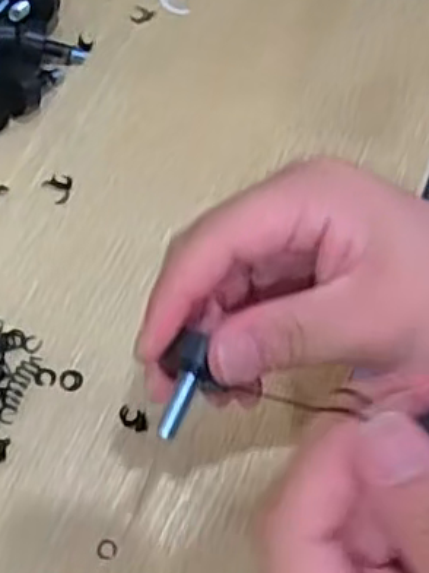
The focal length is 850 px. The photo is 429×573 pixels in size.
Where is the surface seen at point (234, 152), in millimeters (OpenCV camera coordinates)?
(10, -67, 428)

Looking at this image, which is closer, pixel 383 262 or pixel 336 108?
pixel 383 262

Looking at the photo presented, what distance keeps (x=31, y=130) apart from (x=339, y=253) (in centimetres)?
22.6

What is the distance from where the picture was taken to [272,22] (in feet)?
1.528

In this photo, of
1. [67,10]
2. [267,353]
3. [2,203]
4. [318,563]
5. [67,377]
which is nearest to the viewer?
[318,563]

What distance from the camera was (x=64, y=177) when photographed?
419 millimetres

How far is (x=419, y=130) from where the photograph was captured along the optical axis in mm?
421

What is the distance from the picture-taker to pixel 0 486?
0.350m

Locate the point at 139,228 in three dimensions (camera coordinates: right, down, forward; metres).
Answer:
(-0.036, -0.028, 0.409)

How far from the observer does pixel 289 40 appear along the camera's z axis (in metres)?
0.461

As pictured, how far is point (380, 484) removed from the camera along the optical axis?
0.635ft

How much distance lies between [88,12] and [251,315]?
0.924 ft

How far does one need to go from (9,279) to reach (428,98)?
22.6 centimetres

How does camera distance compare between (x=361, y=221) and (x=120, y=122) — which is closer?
(x=361, y=221)

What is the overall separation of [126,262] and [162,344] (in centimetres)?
14.3

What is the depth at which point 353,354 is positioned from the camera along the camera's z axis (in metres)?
0.266

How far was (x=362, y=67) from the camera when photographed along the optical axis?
450 mm

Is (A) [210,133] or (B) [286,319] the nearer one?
(B) [286,319]

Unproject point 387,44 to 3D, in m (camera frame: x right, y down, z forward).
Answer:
(0.092, -0.129, 0.458)

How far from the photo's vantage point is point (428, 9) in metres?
0.465

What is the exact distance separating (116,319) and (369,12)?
8.89 inches

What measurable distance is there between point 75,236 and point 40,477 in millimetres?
119

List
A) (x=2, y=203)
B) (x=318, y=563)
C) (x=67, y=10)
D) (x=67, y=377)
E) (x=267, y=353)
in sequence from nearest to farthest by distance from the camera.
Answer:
(x=318, y=563), (x=267, y=353), (x=67, y=377), (x=2, y=203), (x=67, y=10)
